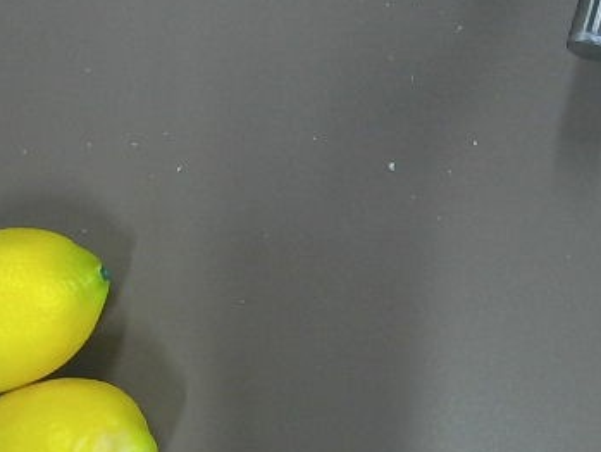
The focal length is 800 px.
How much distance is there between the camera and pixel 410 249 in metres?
0.343

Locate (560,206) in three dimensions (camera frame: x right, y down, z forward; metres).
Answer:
(0.109, -0.008, 0.328)

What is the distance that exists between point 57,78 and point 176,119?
6.2 cm

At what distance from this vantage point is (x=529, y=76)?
1.079 ft

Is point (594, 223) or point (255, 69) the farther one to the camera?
point (255, 69)

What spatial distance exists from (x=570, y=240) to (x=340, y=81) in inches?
4.74

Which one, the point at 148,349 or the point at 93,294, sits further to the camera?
the point at 148,349

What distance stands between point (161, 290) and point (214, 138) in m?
0.073

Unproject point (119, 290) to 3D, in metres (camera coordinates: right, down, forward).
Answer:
(-0.083, 0.029, 0.376)

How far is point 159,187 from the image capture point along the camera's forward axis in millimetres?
370

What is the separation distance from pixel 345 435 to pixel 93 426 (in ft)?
0.344

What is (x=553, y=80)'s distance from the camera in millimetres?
327

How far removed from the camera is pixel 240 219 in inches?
14.22

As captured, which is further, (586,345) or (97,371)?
(97,371)

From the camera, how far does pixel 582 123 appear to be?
0.324 m

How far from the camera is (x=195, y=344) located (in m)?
0.368

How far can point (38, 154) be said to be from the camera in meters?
0.384

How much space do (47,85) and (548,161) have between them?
0.765ft

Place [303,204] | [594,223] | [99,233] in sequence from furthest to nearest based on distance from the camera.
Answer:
[99,233], [303,204], [594,223]

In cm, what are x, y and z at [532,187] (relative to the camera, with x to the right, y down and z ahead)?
(9.8, -1.6, 33.0)

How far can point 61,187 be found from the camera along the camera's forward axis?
1.251 feet

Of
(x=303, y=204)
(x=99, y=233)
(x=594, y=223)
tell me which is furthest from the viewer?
(x=99, y=233)

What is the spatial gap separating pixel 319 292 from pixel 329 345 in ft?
0.078
